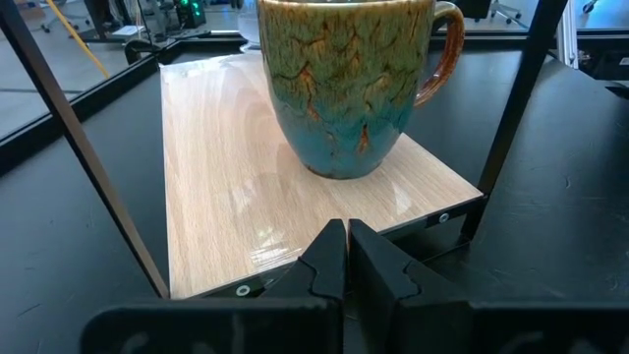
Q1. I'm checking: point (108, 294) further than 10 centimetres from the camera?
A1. Yes.

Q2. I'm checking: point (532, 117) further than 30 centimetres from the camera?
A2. Yes.

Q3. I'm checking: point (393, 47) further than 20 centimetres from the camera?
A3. No.

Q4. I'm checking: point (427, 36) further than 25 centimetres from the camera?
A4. No.

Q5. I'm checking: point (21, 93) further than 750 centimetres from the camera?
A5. No.

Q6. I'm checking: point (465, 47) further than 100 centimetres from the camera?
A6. No.

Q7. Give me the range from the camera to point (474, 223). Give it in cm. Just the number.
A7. 23.4

